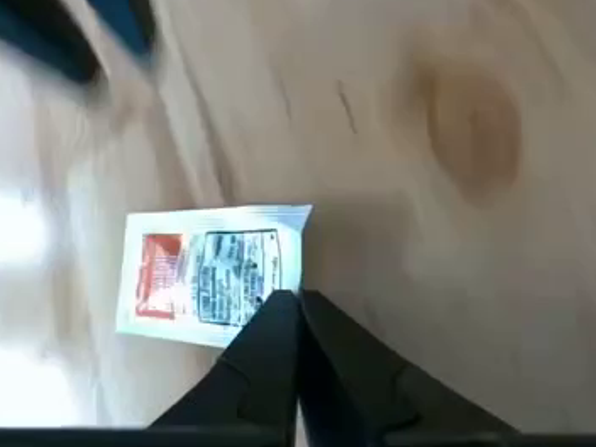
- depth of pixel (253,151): 13.0 centimeters.
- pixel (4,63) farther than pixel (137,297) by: 6.4 centimeters.
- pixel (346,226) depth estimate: 11.4 centimeters.
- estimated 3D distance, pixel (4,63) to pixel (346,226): 16.3 centimeters.
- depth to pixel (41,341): 15.2 centimeters.
